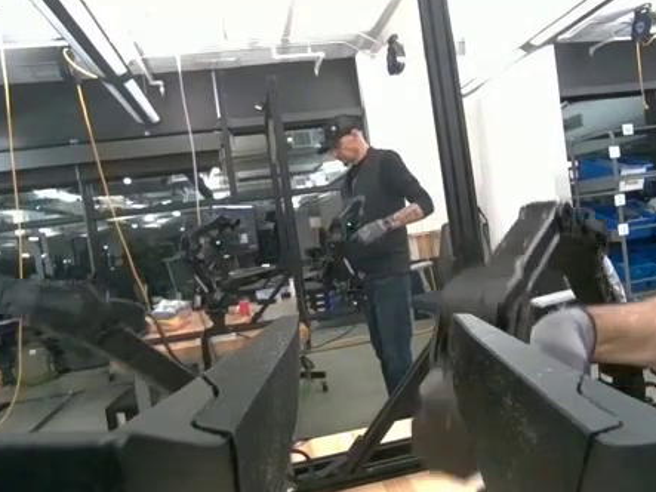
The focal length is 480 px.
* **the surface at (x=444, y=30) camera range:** 0.69 meters
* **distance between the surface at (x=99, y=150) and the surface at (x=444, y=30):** 4.37 meters
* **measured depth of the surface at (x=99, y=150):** 4.40 meters
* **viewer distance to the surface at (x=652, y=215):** 4.48 meters
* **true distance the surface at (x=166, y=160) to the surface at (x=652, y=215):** 4.63 meters
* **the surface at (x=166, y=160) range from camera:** 4.54 meters
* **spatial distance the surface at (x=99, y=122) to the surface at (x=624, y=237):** 4.97 meters
